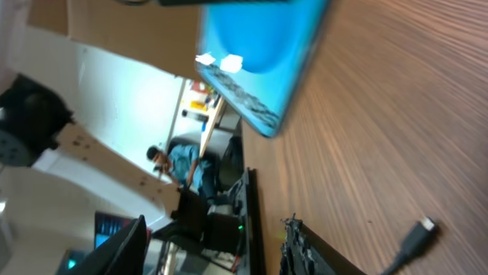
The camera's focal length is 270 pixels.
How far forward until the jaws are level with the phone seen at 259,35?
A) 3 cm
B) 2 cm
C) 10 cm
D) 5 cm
D
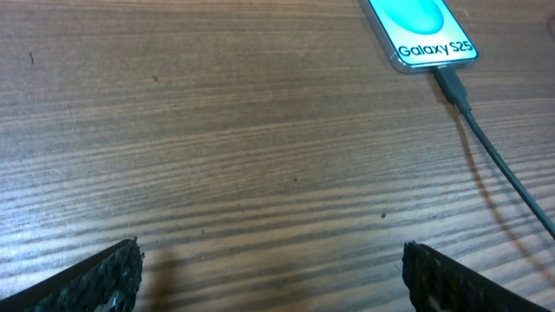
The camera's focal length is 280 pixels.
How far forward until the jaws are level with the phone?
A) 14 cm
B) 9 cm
A
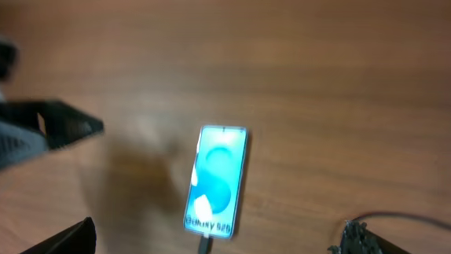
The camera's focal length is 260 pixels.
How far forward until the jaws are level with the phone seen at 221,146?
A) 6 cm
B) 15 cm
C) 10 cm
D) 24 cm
D
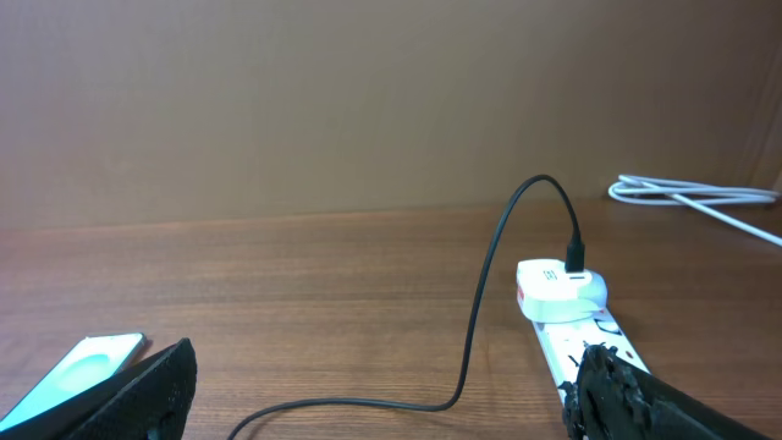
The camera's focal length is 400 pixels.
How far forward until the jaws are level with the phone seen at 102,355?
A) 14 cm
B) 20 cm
B
